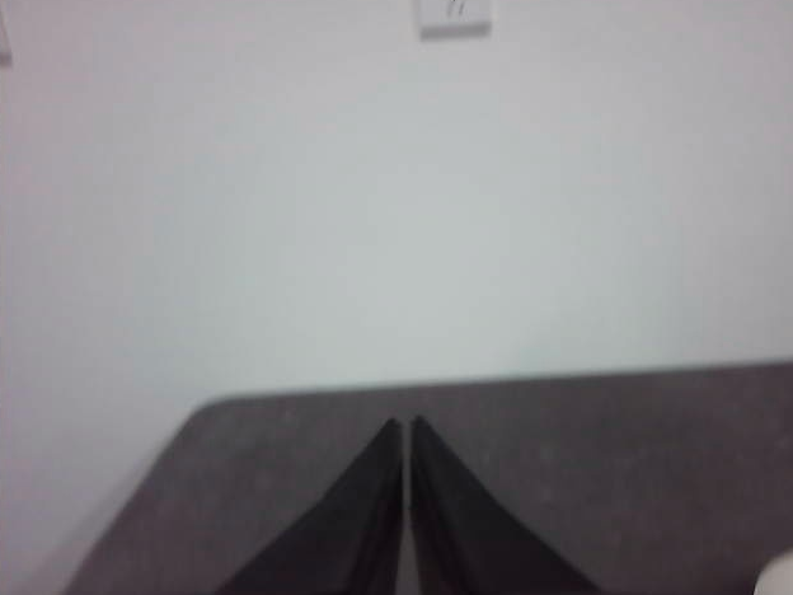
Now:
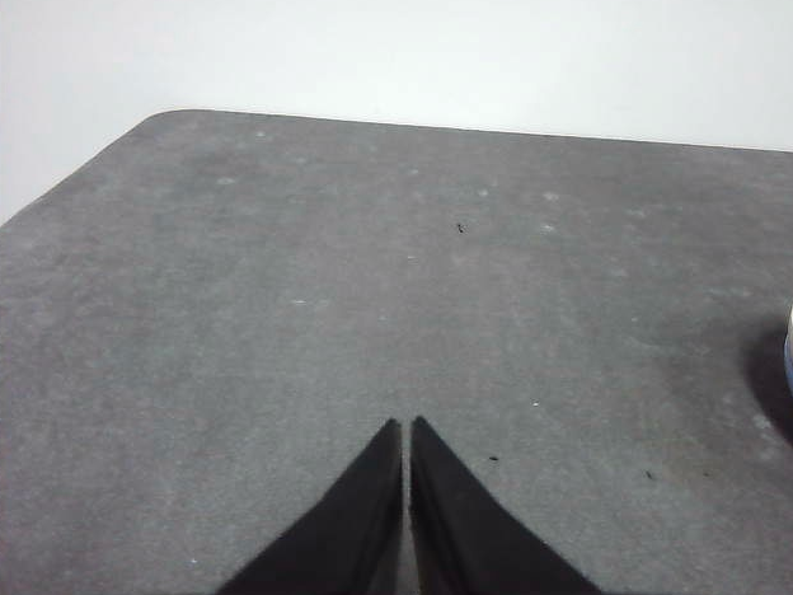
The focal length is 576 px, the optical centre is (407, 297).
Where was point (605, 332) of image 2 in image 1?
out of view
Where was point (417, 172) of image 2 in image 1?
hidden
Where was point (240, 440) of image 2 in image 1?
out of view
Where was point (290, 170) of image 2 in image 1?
[317, 458]
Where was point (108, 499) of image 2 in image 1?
out of view
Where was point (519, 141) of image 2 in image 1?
[512, 389]
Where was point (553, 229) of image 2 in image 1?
[550, 496]
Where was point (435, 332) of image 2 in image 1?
out of view
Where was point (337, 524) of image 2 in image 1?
on the gripper
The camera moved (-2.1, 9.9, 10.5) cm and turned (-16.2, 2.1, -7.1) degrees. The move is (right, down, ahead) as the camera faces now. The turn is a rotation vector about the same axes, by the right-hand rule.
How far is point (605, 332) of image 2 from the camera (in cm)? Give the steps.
Same point in image 1: out of view, so can't triangulate
Depth by eye ~ 36.5 cm
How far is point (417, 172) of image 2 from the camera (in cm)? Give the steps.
Same point in image 1: hidden, so can't triangulate
Depth by eye ~ 57.1 cm
